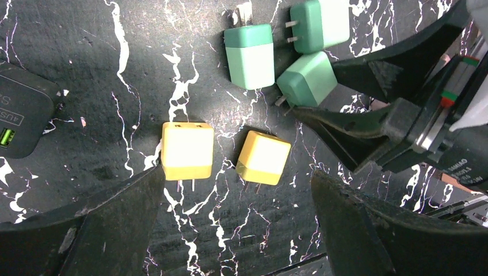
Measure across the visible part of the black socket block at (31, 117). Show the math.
True size: about 5.3 cm
Opposite edges: (31, 72), (31, 153)
Size in the image = 153 - 72 = 81 px
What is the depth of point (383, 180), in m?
0.355
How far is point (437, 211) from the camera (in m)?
0.444
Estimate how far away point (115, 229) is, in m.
0.092
